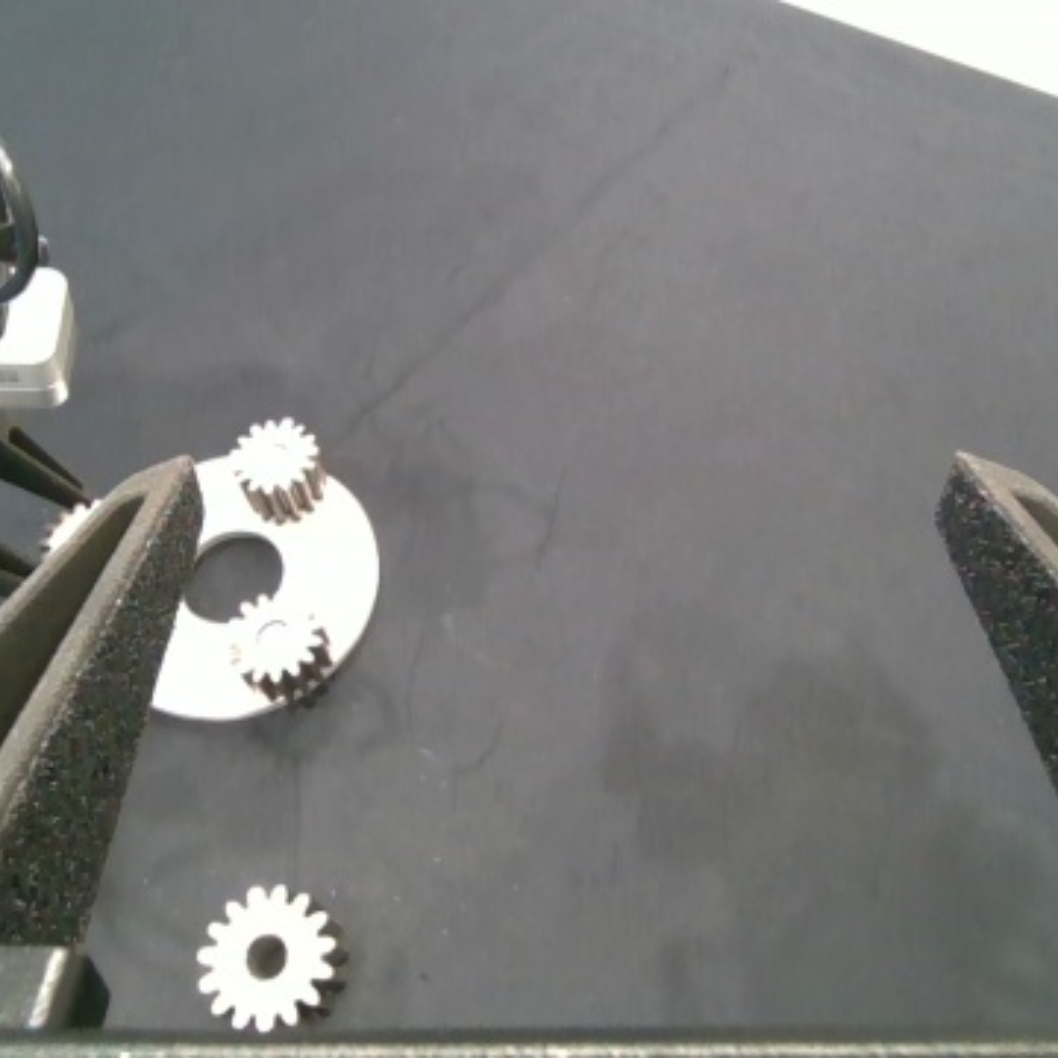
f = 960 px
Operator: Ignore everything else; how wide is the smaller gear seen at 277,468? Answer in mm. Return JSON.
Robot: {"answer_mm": 38}
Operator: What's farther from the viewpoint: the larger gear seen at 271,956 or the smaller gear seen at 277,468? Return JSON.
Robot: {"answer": "smaller gear"}
